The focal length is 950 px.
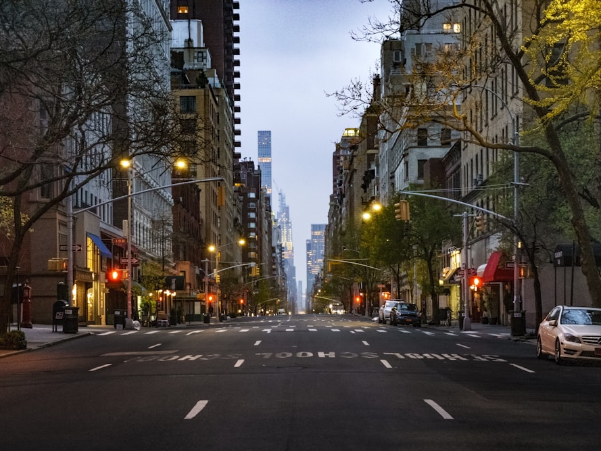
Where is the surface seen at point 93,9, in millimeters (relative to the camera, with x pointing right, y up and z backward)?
(-4793, 4996, -21899)

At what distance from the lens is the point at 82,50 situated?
2553cm

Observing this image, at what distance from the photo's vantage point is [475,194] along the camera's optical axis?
7230cm

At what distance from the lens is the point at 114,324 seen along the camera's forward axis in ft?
186

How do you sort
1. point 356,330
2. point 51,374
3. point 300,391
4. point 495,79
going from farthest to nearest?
point 495,79 > point 356,330 > point 51,374 > point 300,391

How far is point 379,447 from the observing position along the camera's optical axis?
10.7 meters

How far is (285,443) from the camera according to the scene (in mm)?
11038

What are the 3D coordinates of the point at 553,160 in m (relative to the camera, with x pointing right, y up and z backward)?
(8.06, 2.07, -30.27)

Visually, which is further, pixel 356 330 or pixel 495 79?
pixel 495 79

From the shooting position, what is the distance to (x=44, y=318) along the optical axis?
60.3m

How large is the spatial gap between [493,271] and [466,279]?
24.7 ft

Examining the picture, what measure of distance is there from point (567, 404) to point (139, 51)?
52.9ft

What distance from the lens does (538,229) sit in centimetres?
4973

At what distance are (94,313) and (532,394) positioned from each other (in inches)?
2219

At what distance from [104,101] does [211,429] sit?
1406 centimetres

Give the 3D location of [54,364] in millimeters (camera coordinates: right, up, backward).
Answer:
(-6805, -3833, -26132)

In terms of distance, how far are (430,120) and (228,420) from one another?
1866cm

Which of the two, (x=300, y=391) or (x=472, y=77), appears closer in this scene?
(x=300, y=391)

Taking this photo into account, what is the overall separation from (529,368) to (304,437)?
1358cm

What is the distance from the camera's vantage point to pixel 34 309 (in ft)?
197

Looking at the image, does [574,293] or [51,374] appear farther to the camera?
[574,293]

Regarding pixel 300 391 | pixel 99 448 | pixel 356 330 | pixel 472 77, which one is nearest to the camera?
pixel 99 448

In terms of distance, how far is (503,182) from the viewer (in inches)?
1991
